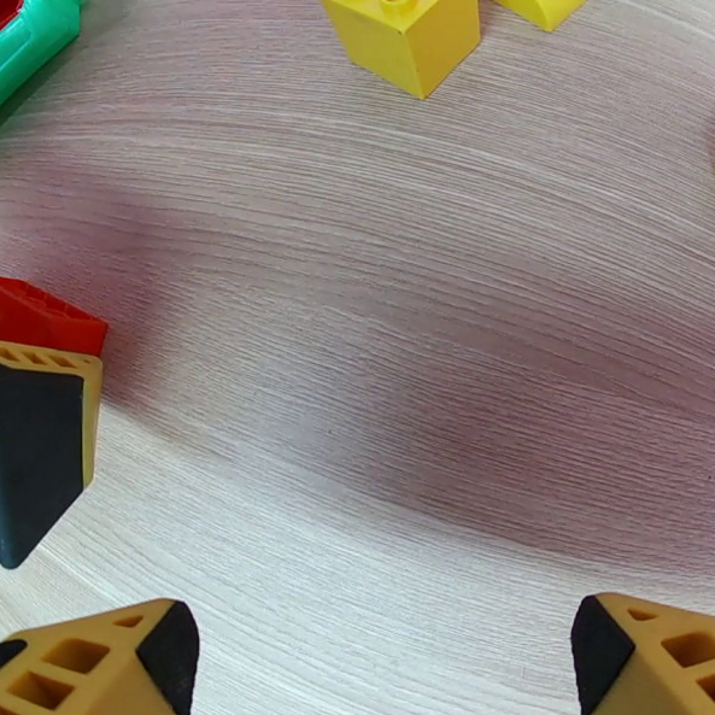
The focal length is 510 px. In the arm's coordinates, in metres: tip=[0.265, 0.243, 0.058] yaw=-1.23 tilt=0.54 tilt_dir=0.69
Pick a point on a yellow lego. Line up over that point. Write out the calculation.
Yellow lego: pixel (410, 41)
Spot straight below the gripper: (422, 553)
Error right in the picture ≈ 0.004 m
Error up in the picture ≈ 0.137 m
Picture right, in the arm's axes = (cos(yaw), sin(yaw)) = (cos(-1.23), sin(-1.23)) = (0.334, -0.942)
Picture up, in the arm's axes = (-sin(yaw), cos(yaw)) = (0.942, 0.334)
Move = error right * picture right + error up * picture up = 0.004 * (0.334, -0.942) + 0.137 * (0.942, 0.334) = (0.130, 0.042) m
Goal = tip + move = (0.265, 0.243) + (0.130, 0.042) = (0.395, 0.285) m
Length of the move = sqrt(0.130^2 + 0.042^2) = 0.137 m
Lined up before moving (within 0.02 m)? 0.137 >= 0.02, so no
